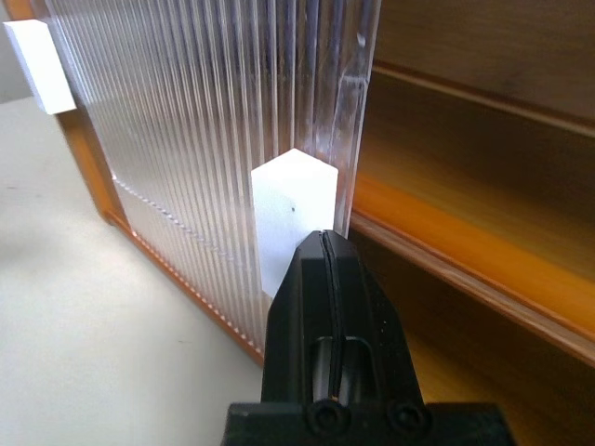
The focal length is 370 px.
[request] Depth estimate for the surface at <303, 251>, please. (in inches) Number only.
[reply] 3.7
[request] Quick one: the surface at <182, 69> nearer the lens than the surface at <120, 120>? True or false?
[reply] true
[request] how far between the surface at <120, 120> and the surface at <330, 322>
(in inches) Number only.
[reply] 7.3
